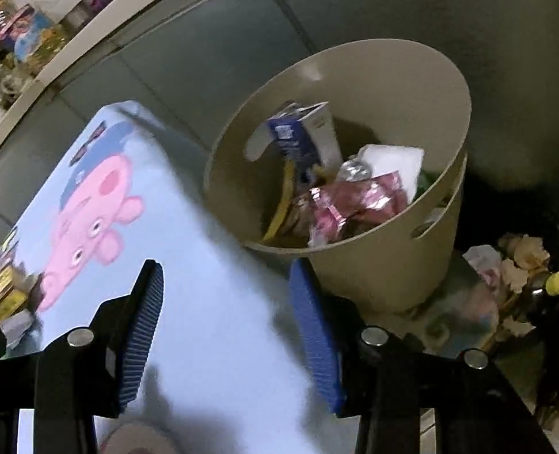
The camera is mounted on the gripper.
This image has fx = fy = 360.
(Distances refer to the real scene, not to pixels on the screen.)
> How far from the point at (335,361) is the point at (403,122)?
The point at (335,361) lies at a distance from the point at (403,122) of about 27.8 centimetres.
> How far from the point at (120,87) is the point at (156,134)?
The point at (120,87) lies at a distance from the point at (156,134) of about 41.2 centimetres.
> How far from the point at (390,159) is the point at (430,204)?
The point at (390,159) lies at a distance from the point at (430,204) of about 11.7 centimetres.
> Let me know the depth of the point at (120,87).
The scene depth at the point at (120,87) is 67.2 centimetres.
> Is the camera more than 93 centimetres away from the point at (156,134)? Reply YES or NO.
NO
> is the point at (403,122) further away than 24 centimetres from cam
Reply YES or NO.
YES
